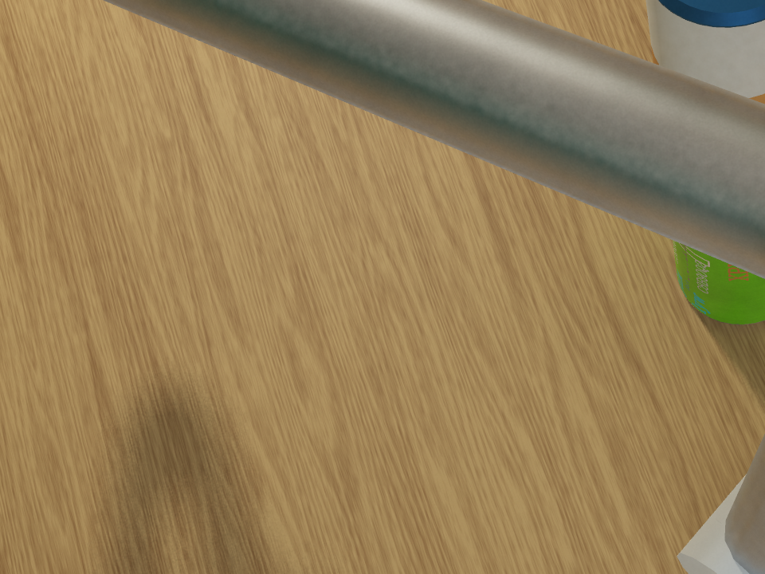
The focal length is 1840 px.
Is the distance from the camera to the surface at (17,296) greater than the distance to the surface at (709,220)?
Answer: yes
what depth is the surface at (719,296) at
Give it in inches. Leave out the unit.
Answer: 40.3
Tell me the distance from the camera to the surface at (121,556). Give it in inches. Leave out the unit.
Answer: 42.3
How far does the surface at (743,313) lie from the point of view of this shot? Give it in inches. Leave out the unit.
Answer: 40.9
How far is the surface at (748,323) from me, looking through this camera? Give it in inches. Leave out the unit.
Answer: 41.4
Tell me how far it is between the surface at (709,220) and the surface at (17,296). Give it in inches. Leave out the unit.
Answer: 28.9
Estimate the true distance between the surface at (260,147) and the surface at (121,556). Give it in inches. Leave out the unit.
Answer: 10.8
